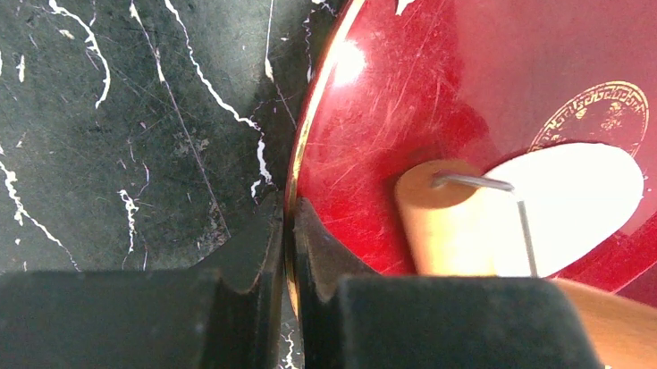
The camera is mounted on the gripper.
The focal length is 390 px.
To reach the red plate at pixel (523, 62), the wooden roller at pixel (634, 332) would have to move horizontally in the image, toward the left.
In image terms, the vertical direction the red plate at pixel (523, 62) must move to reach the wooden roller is down.
